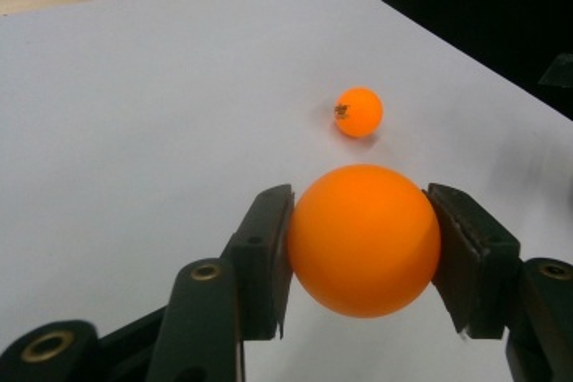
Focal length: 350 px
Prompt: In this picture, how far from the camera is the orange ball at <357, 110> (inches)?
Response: 10.6 in.

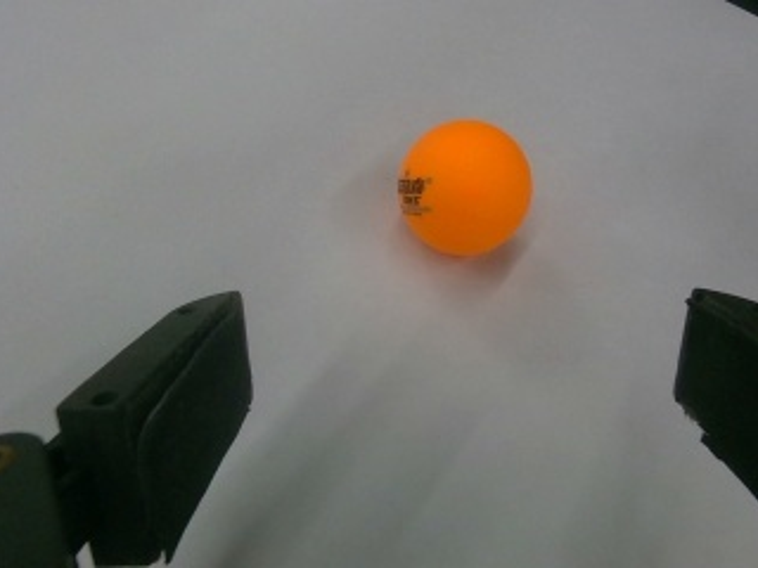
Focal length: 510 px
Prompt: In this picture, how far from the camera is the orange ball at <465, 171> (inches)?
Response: 5.4 in.

